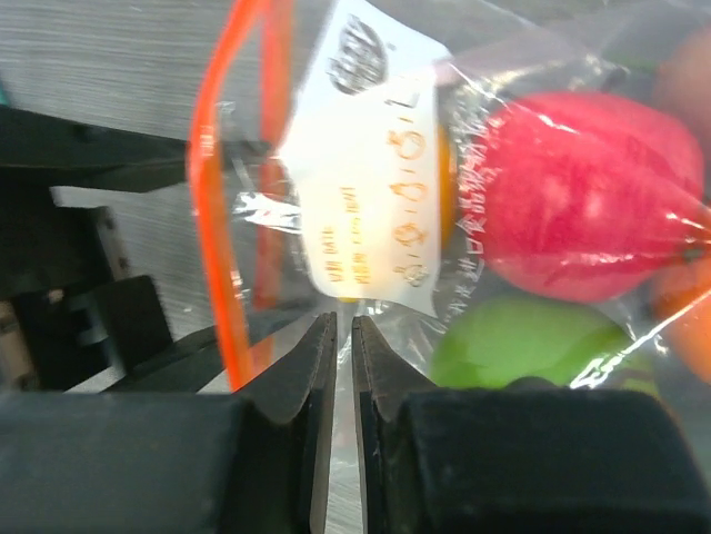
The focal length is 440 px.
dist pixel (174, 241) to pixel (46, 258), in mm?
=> 119 millimeters.
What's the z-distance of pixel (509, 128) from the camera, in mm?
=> 147 millimeters.
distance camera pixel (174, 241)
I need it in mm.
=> 273 millimeters.
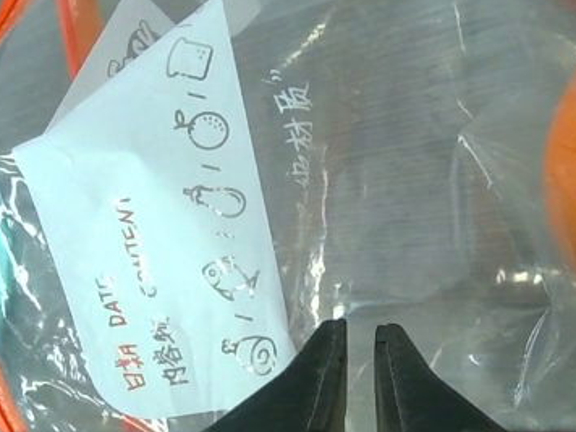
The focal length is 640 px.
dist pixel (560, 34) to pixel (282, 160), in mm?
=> 92 millimeters.
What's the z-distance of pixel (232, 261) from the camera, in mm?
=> 157 millimeters.
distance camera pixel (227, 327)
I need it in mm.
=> 156 millimeters.
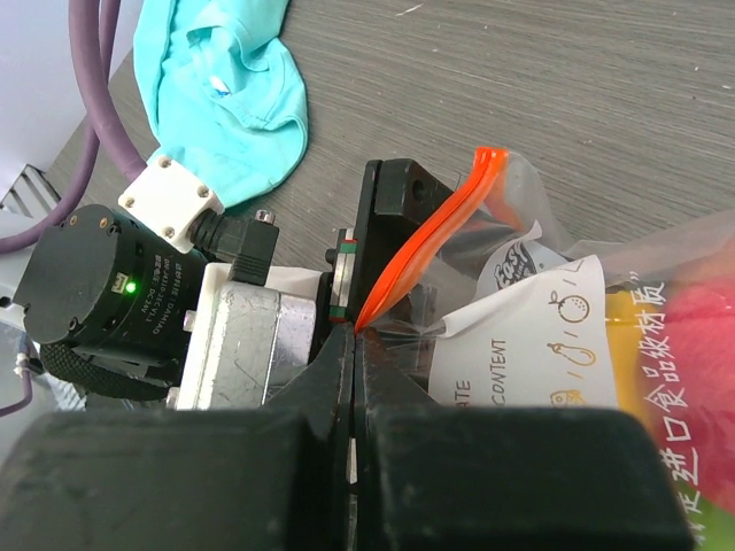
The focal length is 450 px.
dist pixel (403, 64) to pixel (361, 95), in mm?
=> 44 millimeters.
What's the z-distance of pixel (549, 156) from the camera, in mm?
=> 298 millimeters.
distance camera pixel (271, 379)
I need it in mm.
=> 108 millimeters.
